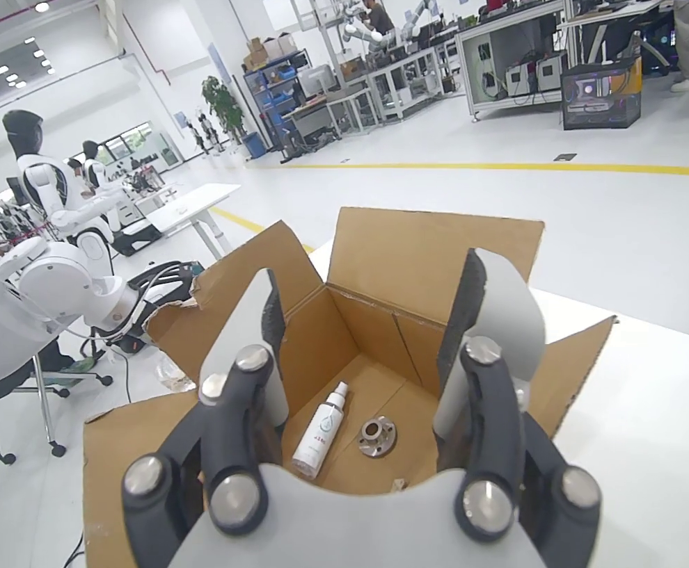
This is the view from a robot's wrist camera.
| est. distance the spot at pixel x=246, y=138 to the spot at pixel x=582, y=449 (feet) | 23.2 |
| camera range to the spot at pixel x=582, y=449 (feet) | 1.1 |
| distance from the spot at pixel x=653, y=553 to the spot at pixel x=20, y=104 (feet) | 28.9 |
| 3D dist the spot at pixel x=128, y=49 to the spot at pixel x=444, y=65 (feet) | 19.3 |
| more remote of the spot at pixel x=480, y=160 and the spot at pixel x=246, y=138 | spot at pixel x=246, y=138 |
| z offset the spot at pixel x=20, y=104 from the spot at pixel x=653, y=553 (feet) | 18.1 |
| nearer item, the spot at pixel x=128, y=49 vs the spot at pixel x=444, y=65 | spot at pixel x=444, y=65 |
